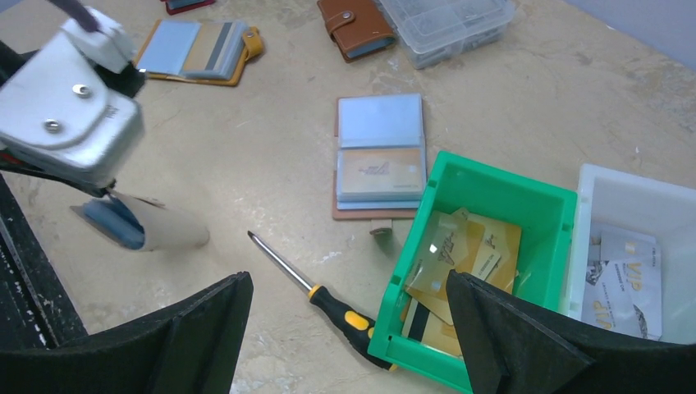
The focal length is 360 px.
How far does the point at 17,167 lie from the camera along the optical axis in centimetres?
18.8

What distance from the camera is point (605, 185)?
301 mm

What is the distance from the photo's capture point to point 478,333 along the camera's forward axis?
0.112 m

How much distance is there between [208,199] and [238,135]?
87 mm

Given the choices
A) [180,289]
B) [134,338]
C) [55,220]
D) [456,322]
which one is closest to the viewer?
[134,338]

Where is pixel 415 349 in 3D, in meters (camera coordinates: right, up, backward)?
(0.049, -0.118, -0.285)

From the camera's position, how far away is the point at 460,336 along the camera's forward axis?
13.1 centimetres

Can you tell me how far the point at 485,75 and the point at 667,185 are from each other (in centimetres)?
23.1

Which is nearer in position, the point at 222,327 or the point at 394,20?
the point at 222,327

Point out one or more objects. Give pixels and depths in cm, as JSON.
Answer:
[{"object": "white bin", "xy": [631, 192], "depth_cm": 29.9}, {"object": "screwdriver", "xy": [334, 309], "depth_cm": 32.6}, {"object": "open card wallet", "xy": [380, 157], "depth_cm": 39.5}, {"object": "green bin", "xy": [492, 176], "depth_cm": 30.5}]

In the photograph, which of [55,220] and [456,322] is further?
[55,220]

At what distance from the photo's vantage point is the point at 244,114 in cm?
45.0

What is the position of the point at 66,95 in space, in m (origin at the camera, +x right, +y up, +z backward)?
(-0.122, 0.045, -0.149)

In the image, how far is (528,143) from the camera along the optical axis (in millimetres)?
403

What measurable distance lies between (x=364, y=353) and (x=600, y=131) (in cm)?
35.7

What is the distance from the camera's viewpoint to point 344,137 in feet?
1.346

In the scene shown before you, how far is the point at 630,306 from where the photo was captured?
31.6 cm

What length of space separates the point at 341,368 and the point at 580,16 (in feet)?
1.739
